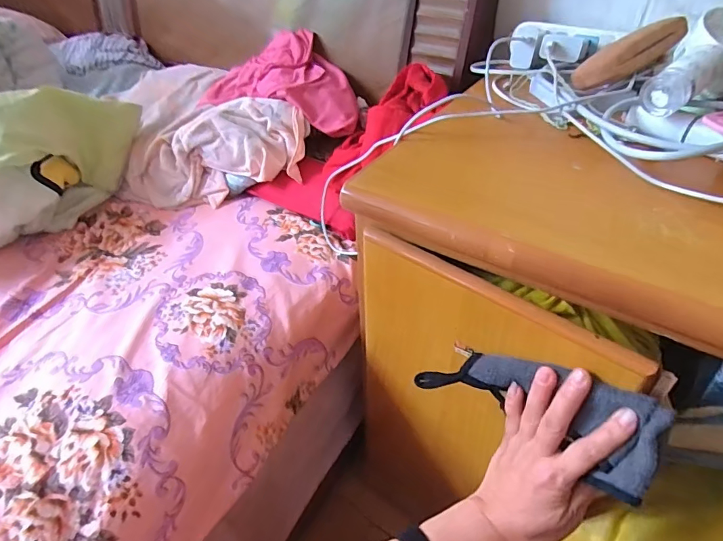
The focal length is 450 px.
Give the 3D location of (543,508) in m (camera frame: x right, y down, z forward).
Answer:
(0.148, 0.193, 0.367)

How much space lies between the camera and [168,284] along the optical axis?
0.59 meters

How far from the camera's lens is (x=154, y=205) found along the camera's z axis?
0.76 meters

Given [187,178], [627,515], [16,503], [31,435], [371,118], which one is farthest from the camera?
[187,178]

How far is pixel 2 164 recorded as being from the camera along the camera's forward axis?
63.0 cm

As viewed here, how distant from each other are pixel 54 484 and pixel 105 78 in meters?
0.82

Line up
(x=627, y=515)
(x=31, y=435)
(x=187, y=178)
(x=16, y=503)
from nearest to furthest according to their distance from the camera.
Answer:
(x=16, y=503) < (x=31, y=435) < (x=627, y=515) < (x=187, y=178)

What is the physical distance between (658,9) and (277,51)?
0.59 metres

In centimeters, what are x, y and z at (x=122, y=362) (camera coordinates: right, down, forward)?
(-26.3, 10.2, 49.9)

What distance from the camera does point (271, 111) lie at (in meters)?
0.70

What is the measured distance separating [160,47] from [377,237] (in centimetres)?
89.5

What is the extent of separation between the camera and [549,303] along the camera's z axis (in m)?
0.43

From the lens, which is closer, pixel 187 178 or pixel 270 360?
pixel 270 360

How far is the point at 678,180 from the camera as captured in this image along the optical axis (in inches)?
18.00

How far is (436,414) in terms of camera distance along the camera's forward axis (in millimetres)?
569

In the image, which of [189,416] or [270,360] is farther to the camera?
[270,360]

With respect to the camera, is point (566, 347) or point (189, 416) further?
point (189, 416)

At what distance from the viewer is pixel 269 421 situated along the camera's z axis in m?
0.54

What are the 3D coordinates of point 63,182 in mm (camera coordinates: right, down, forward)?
(-465, -137, 706)

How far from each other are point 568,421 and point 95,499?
42.7 centimetres

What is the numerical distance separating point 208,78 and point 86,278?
1.572 feet

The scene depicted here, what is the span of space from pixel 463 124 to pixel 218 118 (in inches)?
15.22

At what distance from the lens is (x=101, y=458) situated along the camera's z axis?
43.5 cm
